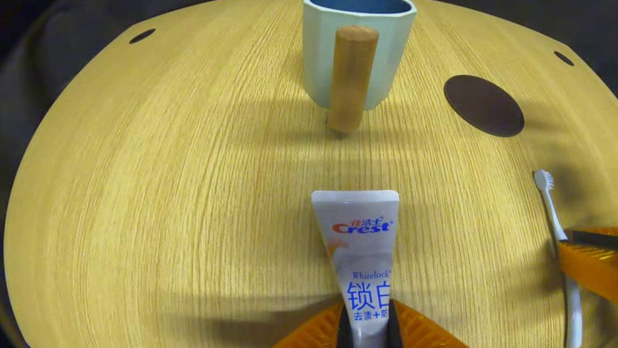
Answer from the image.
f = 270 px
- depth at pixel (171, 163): 0.203 m
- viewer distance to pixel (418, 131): 0.203 m
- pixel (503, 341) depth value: 0.111 m
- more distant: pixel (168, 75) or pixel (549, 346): Pixel (168, 75)
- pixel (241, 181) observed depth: 0.189 m
